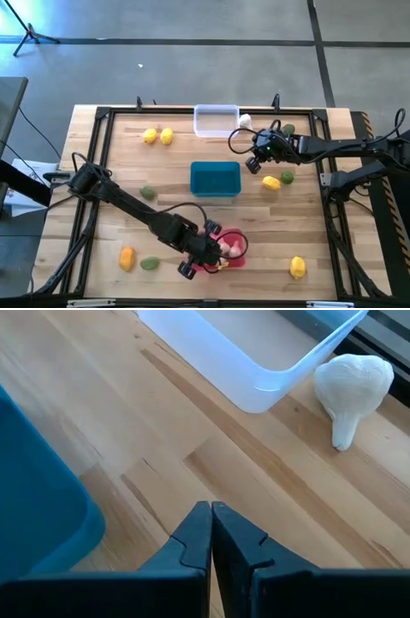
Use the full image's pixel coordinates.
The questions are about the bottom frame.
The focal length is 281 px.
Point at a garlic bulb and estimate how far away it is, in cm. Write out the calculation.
Position in the image: (351, 383)
Edges: (315, 371), (373, 412)
Apparent size = √((373 − 315)² + (412 − 371)²) = 71 px
Actual size ≈ 5.5 cm
Distance from the camera = focal length × actual size / apparent size = 281 × 5.5 / 71 = 21.8 cm
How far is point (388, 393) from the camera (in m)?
0.251
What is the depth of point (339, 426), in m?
0.224
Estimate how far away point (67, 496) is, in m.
0.215
